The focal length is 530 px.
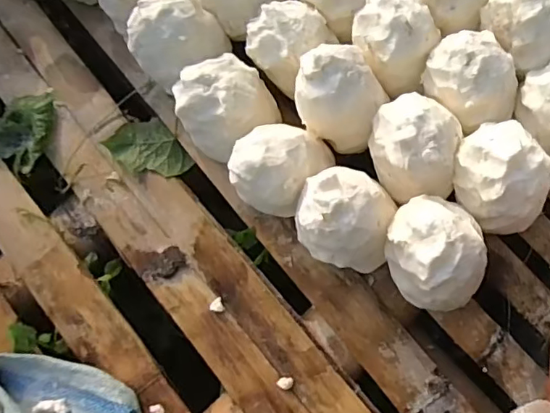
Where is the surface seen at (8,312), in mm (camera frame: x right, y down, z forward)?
(-258, 102, 603)

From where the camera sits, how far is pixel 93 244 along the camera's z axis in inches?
24.24

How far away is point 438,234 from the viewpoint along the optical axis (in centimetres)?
41.8

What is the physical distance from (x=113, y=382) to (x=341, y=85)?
348 millimetres

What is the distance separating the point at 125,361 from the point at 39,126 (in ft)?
0.869

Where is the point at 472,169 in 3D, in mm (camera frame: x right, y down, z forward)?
(169, -31, 429)

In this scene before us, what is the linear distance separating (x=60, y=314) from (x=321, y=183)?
312 mm

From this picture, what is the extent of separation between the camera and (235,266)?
0.554 metres

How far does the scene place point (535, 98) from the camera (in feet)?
1.433

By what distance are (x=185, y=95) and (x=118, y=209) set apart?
0.529 ft

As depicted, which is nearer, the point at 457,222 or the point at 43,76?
the point at 457,222

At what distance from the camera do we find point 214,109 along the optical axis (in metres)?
0.483

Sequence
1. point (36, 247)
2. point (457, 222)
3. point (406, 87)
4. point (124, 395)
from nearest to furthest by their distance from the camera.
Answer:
1. point (457, 222)
2. point (406, 87)
3. point (124, 395)
4. point (36, 247)

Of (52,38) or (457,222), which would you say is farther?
(52,38)

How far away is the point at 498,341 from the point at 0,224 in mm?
521

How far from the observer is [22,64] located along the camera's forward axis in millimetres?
644

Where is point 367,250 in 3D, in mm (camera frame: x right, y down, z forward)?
(80, 36, 446)

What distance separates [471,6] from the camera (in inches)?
18.34

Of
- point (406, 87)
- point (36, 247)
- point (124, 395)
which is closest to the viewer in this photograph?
point (406, 87)

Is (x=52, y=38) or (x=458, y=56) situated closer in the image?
(x=458, y=56)

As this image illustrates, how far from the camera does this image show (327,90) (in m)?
0.444

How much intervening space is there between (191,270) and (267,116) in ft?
0.571

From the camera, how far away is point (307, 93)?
45.9 cm
